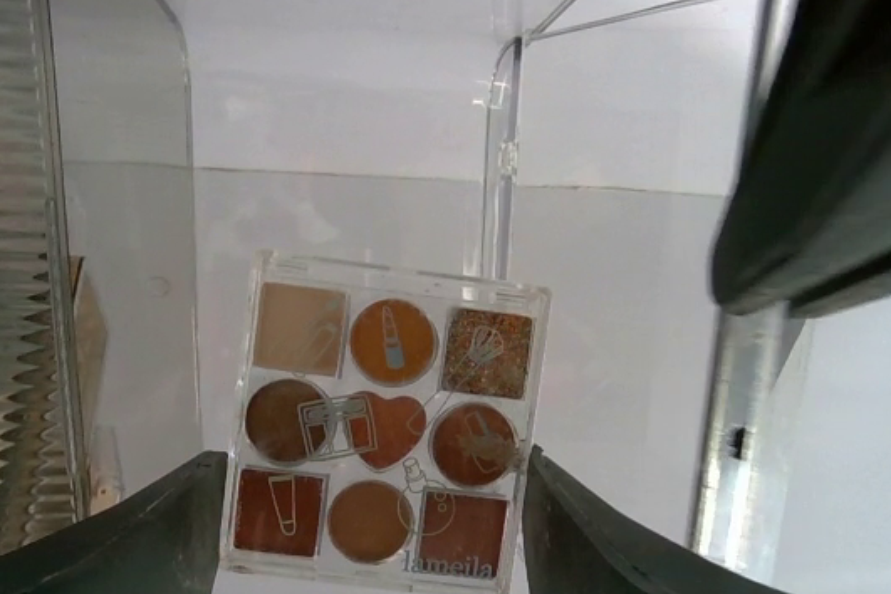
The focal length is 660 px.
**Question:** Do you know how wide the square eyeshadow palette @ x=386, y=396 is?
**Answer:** 6.3 cm

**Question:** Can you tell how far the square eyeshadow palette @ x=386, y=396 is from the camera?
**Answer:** 14.4 cm

